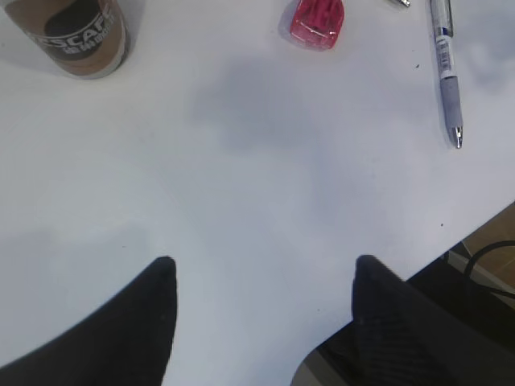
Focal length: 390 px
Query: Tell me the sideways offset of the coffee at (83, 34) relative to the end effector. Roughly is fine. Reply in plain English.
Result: Should be 10 centimetres to the left.
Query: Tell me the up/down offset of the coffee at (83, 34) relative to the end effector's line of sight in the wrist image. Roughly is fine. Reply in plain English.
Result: 7 centimetres up in the tool frame.
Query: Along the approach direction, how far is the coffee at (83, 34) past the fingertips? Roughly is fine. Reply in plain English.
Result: It's 15 centimetres.
